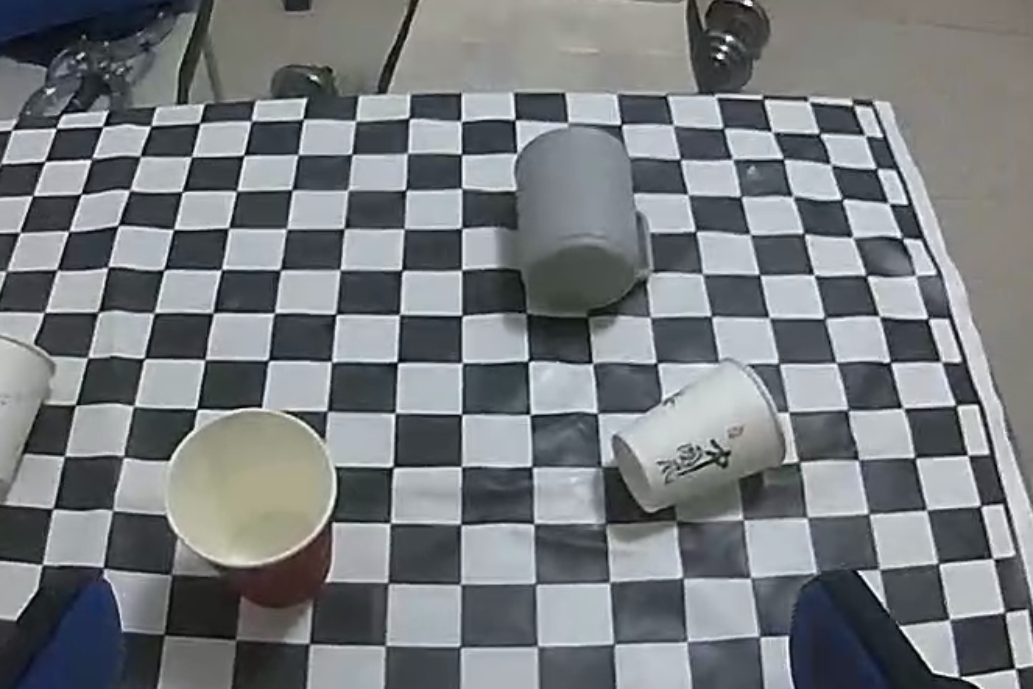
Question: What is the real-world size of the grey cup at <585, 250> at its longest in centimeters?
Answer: 13 centimeters.

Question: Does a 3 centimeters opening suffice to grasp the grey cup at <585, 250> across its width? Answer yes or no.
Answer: No.

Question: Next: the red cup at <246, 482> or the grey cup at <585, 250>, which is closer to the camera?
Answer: The red cup.

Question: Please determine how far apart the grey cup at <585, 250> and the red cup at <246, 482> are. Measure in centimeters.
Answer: 27 centimeters.

